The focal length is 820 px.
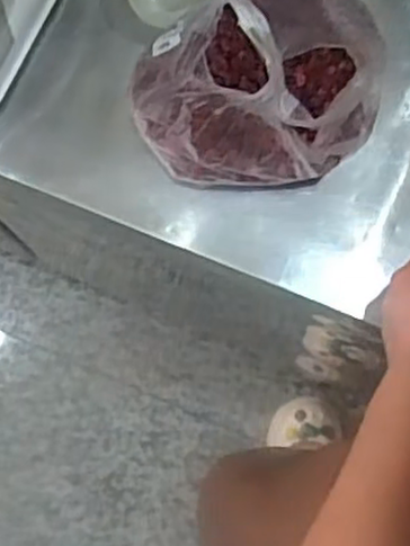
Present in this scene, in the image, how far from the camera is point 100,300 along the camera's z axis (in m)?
1.43

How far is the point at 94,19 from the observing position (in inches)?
28.23

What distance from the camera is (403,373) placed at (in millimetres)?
484

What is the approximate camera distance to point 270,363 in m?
1.40

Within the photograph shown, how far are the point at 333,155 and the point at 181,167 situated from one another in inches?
4.78

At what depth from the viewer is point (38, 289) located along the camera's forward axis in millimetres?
1447

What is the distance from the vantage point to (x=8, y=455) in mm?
1393

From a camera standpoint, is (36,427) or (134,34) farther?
(36,427)

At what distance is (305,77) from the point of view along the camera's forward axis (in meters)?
0.66

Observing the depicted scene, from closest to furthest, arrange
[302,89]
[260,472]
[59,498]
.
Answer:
[302,89] < [260,472] < [59,498]

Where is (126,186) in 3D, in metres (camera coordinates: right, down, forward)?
(-0.064, -0.071, 0.672)

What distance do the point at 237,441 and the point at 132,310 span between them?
277mm

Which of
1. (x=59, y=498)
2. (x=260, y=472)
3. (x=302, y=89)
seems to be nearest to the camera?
(x=302, y=89)

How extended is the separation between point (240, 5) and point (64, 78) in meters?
0.26

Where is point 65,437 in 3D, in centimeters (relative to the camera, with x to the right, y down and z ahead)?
(-23.0, 26.8, 140.1)

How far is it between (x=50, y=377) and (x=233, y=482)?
75.5 cm

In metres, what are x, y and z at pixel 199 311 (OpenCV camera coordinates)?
(-0.009, 0.063, 1.417)

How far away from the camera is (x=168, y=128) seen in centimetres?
62.8

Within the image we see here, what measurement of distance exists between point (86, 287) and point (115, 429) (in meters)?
0.24

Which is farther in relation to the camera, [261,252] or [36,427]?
[36,427]

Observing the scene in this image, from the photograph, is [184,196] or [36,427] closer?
[184,196]

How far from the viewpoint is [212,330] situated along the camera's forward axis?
1.42m

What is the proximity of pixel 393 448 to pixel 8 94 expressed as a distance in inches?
17.34
